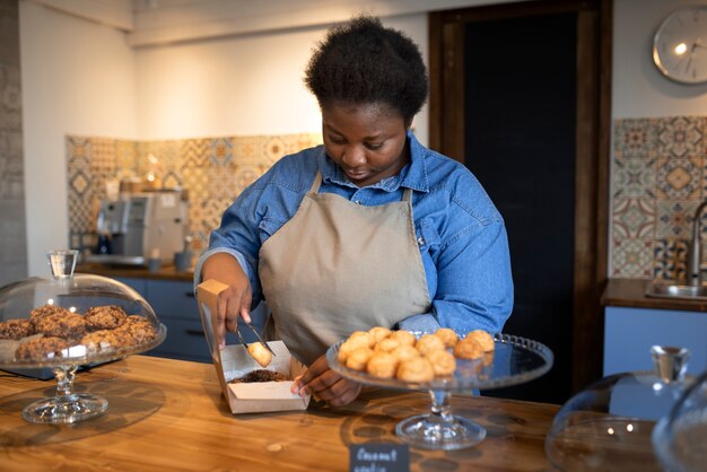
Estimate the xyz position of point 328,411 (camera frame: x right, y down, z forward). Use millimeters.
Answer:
(-49, 336, 1279)

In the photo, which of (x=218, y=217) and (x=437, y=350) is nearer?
(x=437, y=350)

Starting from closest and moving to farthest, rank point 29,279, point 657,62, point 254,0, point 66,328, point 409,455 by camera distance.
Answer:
point 409,455, point 66,328, point 29,279, point 657,62, point 254,0

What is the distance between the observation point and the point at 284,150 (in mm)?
3938

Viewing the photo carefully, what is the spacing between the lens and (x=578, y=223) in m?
3.28

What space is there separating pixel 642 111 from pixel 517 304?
1106 mm

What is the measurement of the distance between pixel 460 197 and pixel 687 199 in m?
2.07

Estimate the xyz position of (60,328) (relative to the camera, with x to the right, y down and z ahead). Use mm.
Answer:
(-546, 171, 1243)

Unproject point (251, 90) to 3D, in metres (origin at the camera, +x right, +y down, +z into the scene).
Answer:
(-0.61, -0.87, 4.02)

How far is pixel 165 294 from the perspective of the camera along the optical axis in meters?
3.59

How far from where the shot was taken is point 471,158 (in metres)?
3.47

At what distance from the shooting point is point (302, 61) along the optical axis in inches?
153

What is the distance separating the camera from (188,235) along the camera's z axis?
13.7ft

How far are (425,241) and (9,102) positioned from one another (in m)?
2.83

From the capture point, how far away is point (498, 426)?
1180mm

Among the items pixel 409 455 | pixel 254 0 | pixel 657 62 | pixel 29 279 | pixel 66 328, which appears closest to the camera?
pixel 409 455

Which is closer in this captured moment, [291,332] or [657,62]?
[291,332]

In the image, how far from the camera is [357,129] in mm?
1451

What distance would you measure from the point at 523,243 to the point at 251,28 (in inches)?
77.8

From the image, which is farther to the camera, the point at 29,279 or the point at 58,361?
the point at 29,279

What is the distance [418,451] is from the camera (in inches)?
42.3

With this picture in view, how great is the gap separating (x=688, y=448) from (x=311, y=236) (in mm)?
931

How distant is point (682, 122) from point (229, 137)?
8.16 feet
